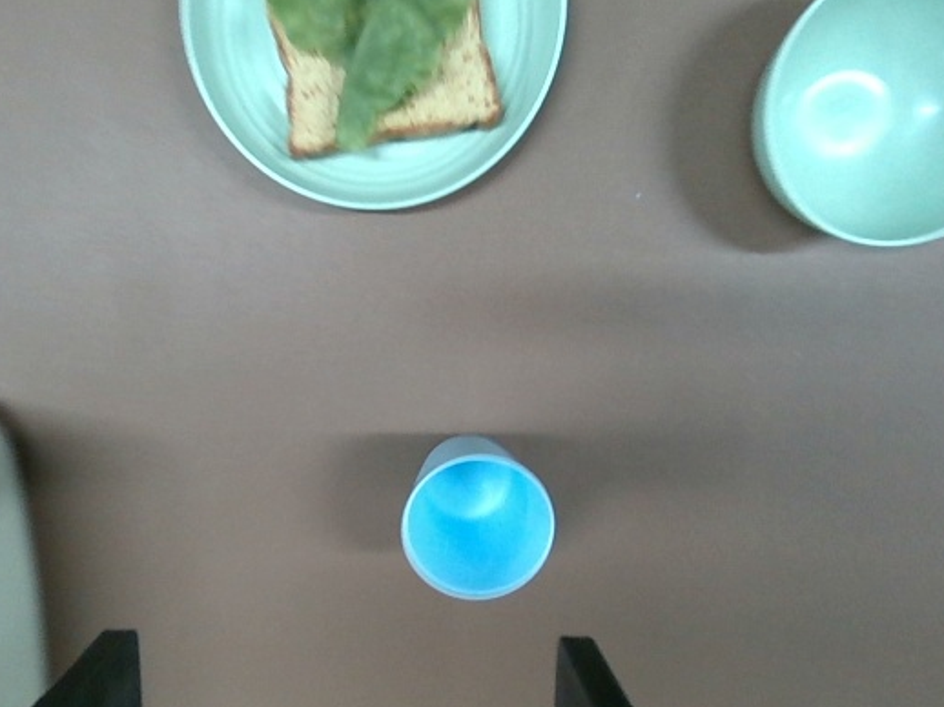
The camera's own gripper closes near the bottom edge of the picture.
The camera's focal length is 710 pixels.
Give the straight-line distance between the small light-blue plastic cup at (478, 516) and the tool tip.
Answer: 285 millimeters
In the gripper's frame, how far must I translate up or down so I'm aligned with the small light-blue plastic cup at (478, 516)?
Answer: down 31 millimeters
